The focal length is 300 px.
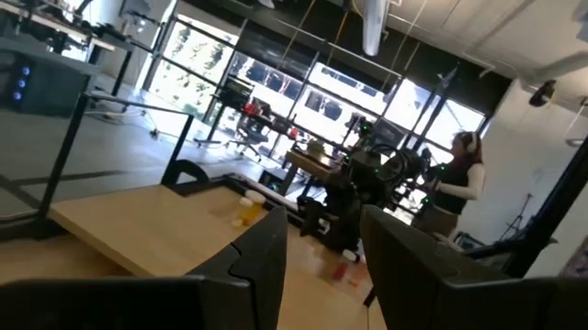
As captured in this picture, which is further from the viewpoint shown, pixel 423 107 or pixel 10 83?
pixel 423 107

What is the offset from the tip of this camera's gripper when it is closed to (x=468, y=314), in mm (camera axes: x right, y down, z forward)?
(18, 5, -61)

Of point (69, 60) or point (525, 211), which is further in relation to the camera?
point (525, 211)

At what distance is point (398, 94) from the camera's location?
11.412 ft

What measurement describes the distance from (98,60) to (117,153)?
1135 millimetres

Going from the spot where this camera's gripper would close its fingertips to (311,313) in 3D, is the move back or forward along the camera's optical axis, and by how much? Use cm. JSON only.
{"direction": "forward", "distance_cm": 25.3}

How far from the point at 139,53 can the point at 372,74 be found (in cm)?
254.2

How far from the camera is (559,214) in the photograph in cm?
67.1

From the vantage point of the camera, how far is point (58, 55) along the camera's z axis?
225.4 cm

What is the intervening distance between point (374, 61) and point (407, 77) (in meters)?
0.432

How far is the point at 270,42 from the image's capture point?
3459 mm

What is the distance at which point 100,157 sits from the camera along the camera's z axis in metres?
1.969

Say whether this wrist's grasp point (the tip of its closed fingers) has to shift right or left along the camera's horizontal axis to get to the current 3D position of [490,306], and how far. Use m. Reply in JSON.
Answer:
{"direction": "right", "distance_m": 0.019}

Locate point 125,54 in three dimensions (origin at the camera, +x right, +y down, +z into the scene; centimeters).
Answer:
(-167.4, -111.4, 288.0)

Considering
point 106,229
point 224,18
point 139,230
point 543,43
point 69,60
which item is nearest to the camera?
point 106,229

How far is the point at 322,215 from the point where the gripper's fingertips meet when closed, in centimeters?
52.8

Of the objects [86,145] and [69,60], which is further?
[69,60]

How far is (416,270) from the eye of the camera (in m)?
0.066

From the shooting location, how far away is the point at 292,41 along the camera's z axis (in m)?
3.449

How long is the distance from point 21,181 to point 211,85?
2.219 meters

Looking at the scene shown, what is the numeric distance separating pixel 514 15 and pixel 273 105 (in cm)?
240.8

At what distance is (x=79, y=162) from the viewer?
1.780 meters

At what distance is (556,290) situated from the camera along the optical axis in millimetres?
35

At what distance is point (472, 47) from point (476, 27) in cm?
38.0

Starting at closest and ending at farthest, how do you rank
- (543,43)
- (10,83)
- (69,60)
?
(10,83) → (69,60) → (543,43)

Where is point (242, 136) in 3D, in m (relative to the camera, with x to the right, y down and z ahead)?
(-0.628, -0.370, 3.422)

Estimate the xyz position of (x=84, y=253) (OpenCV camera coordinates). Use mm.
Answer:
(-247, 99, 343)
